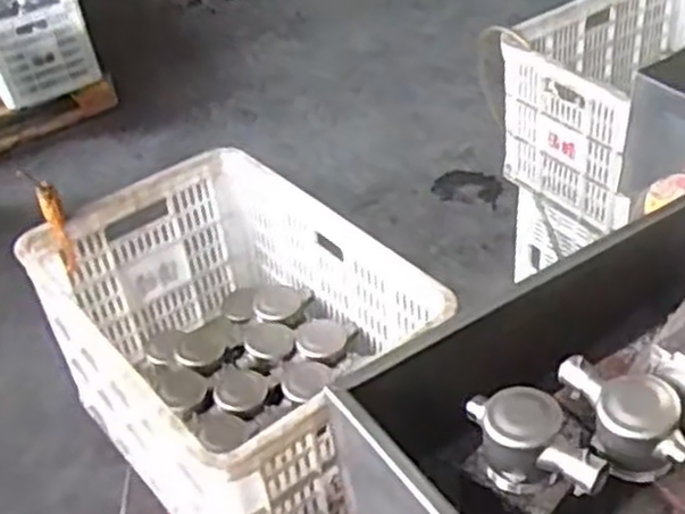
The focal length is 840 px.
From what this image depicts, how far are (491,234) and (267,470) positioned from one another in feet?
5.922

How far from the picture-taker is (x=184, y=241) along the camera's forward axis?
1.347 m

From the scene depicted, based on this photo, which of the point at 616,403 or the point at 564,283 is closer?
the point at 616,403

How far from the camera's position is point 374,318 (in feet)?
3.849

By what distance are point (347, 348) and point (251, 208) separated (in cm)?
33.4

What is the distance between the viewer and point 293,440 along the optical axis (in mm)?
875

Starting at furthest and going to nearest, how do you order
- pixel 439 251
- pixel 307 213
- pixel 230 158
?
pixel 439 251 → pixel 230 158 → pixel 307 213

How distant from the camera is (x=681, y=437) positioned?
713mm

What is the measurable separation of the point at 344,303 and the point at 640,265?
413mm

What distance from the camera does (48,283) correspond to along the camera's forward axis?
112.5cm

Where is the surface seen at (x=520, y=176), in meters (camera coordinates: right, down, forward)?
(0.368, -0.165, 1.719)

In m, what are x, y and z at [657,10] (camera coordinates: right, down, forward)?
(0.670, -0.524, 1.770)

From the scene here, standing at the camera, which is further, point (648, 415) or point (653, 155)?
point (653, 155)

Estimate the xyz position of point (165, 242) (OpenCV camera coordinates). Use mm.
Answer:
(-278, -22, 1331)

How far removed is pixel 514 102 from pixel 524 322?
821 mm

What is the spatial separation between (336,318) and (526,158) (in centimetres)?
66.0

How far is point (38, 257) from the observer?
3.828 feet

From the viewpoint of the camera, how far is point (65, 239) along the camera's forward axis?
1.220 metres

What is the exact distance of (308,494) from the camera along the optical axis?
95.6 centimetres

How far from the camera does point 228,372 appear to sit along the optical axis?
1.147 meters

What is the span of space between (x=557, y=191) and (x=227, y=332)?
773 mm

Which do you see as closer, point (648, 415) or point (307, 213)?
point (648, 415)

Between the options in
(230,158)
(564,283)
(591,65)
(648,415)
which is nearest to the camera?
(648,415)
